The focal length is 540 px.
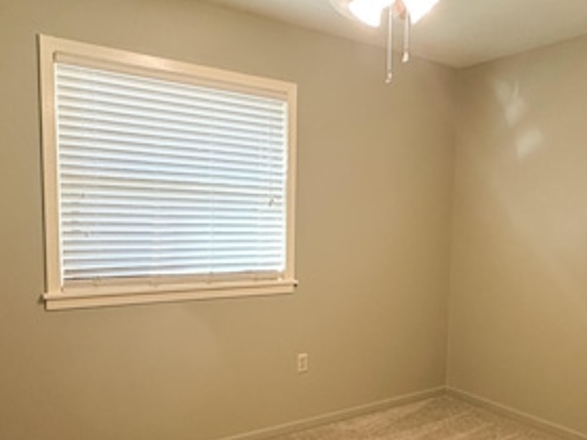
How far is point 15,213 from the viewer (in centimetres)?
262

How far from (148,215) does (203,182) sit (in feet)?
1.12

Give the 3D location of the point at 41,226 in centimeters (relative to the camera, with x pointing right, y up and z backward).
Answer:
(-113, -5, -267)

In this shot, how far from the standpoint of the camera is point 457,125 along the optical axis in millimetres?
3912

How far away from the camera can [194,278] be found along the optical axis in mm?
3037

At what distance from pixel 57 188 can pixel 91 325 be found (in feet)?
2.19

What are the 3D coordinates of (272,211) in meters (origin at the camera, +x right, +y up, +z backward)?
(-0.10, 0.03, -3.25)

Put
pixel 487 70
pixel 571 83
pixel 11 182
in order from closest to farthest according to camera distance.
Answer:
1. pixel 11 182
2. pixel 571 83
3. pixel 487 70

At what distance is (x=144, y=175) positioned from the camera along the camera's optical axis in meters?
2.89

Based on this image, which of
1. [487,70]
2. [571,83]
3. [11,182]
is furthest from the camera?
[487,70]

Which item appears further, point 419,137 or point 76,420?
point 419,137

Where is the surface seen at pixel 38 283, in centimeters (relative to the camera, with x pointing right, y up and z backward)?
(-115, -31, -266)

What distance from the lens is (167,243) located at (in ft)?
9.70

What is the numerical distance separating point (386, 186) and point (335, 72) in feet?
2.61

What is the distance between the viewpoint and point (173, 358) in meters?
2.96

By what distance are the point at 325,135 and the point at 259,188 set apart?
1.83 feet

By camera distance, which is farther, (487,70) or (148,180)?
(487,70)

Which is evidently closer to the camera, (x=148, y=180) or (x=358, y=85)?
(x=148, y=180)

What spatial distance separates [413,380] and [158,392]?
185 cm

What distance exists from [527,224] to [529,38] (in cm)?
113

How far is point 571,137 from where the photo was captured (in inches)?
123

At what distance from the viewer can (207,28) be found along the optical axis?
3049mm

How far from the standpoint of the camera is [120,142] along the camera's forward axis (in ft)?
9.34
